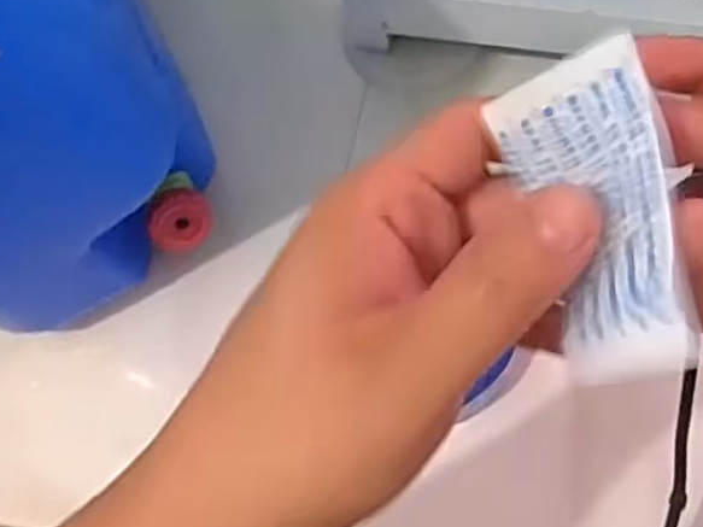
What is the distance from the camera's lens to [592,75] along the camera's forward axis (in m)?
0.195

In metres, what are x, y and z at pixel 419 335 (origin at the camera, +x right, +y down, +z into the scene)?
(0.016, 0.016, 0.193)

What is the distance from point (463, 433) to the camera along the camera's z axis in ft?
1.692

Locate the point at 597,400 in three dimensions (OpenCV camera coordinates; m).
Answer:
(0.151, 0.083, 0.496)

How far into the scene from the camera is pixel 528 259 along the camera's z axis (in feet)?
0.633

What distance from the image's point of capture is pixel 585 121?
0.201 m

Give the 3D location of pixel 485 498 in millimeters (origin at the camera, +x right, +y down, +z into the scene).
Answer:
(83, 137, 507)

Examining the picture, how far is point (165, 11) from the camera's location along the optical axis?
2.229 feet

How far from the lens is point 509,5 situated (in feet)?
1.654

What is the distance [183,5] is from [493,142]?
527 mm

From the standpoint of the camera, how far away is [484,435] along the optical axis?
514mm

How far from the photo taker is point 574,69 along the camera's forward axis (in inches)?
7.79

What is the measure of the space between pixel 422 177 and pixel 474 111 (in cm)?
2.4

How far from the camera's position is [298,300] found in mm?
208
